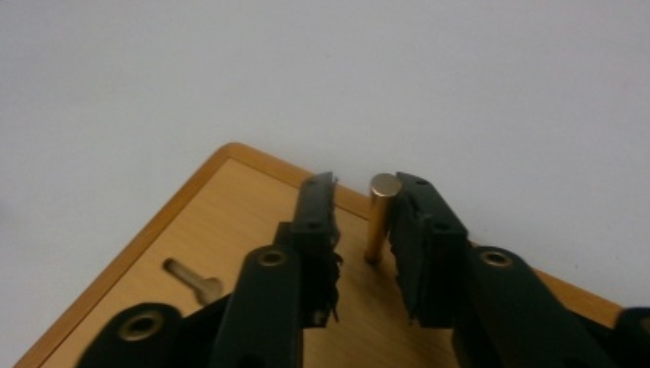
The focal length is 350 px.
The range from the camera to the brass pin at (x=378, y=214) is 8.3 centimeters.
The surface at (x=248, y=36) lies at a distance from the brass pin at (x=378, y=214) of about 21.3 centimeters.
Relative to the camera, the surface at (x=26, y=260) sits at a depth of 16.3 centimeters.
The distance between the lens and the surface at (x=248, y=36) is 25.1 centimeters.
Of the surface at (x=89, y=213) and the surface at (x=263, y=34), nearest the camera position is the surface at (x=89, y=213).
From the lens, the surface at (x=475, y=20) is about 22.9 centimeters away.
